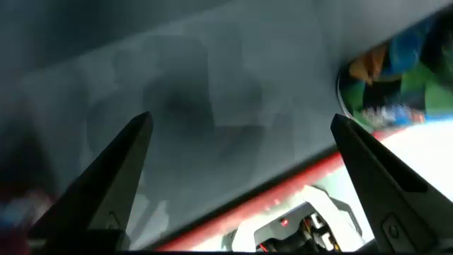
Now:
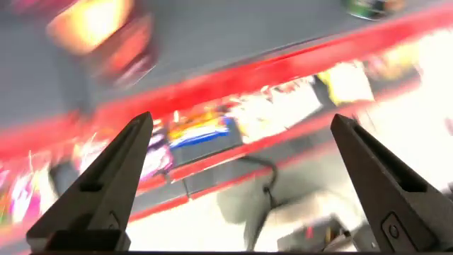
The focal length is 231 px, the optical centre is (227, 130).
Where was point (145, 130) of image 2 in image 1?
on the gripper
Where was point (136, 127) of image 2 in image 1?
on the gripper
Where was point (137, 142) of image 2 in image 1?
on the gripper
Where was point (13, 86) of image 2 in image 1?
out of view
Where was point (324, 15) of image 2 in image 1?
[318, 114]
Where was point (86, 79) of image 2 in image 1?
out of view
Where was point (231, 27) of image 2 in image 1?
[172, 167]
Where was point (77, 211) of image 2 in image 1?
on the gripper
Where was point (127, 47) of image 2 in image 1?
out of view
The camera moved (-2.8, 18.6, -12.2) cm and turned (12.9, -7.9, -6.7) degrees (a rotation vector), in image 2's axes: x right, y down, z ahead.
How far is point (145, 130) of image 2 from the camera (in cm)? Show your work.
Match in image 1: it moves with the camera, so can't triangulate
Depth ≈ 11.7 cm
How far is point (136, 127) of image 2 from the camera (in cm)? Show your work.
Match in image 1: it moves with the camera, so can't triangulate
Depth ≈ 11.1 cm
